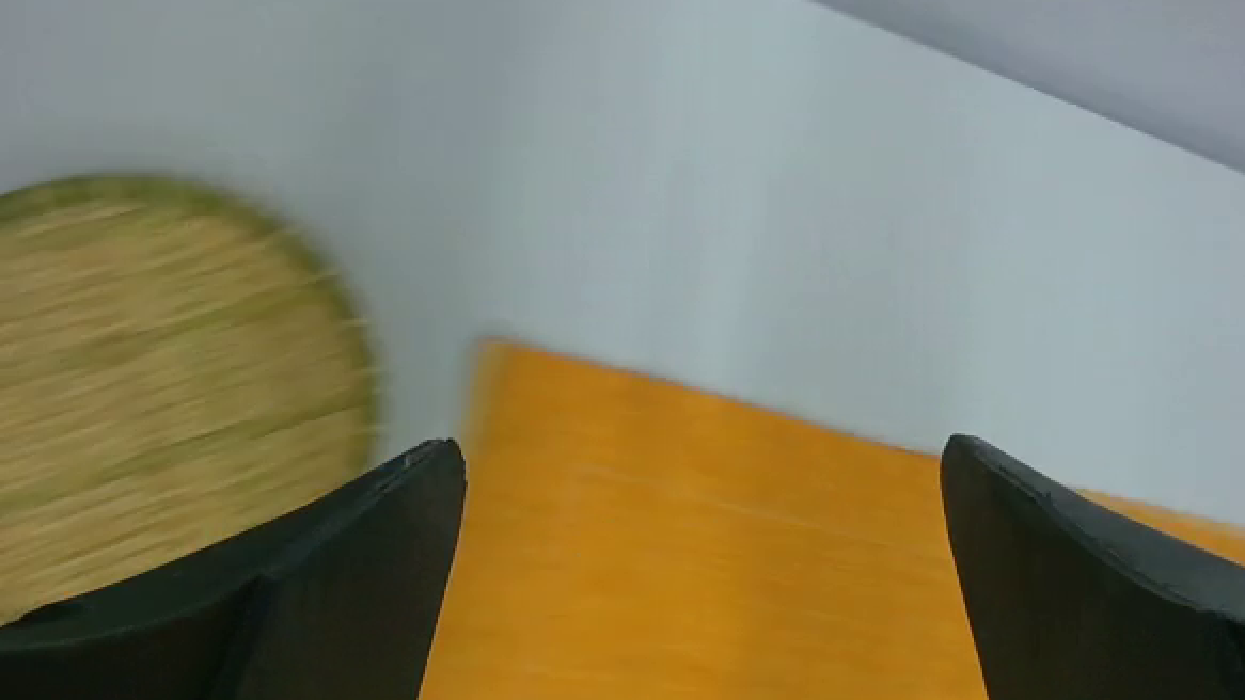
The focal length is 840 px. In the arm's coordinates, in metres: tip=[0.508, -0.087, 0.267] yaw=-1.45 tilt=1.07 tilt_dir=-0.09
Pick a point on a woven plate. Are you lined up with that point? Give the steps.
Woven plate: pixel (186, 393)
Spot straight below the gripper: (514, 479)
Gap right in the picture ≈ -0.132 m
Gap up in the picture ≈ 0.033 m
Picture right, in the arm's axes = (cos(yaw), sin(yaw)) = (cos(-1.45), sin(-1.45)) = (0.121, -0.993)
Picture up, in the arm's axes = (-sin(yaw), cos(yaw)) = (0.993, 0.121)
Move = gap right * picture right + gap up * picture up = -0.132 * (0.121, -0.993) + 0.033 * (0.993, 0.121) = (0.017, 0.135) m
Goal = tip + move = (0.508, -0.087) + (0.017, 0.135) = (0.525, 0.048) m
Distance to move = sqrt(0.017^2 + 0.135^2) = 0.136 m
Lined up (within 0.02 m)? 0.136 >= 0.02, so no
